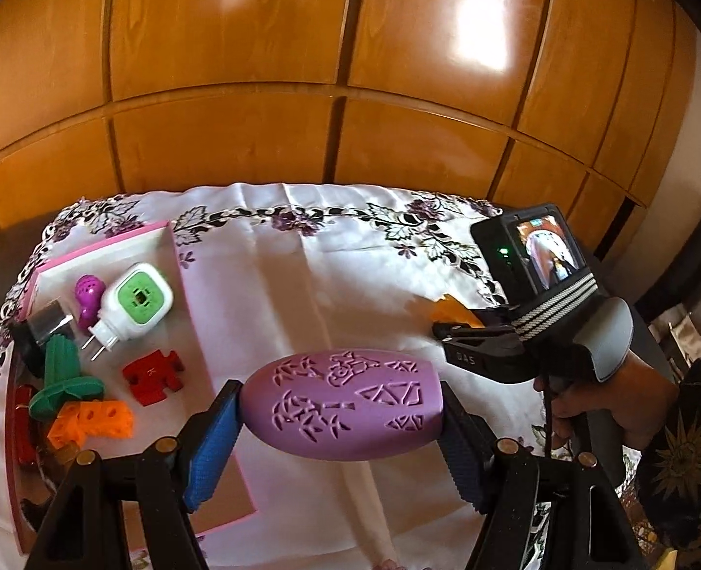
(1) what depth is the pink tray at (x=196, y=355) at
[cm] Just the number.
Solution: 20.7
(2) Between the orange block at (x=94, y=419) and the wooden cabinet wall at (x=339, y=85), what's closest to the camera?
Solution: orange block
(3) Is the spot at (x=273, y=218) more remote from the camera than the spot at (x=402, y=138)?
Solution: no
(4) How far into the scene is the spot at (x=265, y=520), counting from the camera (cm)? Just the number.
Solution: 13.4
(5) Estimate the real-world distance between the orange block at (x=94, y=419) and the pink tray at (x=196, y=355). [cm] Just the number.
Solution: 9.8
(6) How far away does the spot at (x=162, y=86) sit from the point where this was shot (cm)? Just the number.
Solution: 31.8
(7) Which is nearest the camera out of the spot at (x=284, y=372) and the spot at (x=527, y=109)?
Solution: spot at (x=284, y=372)
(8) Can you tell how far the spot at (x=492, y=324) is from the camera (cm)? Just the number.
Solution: 25.9
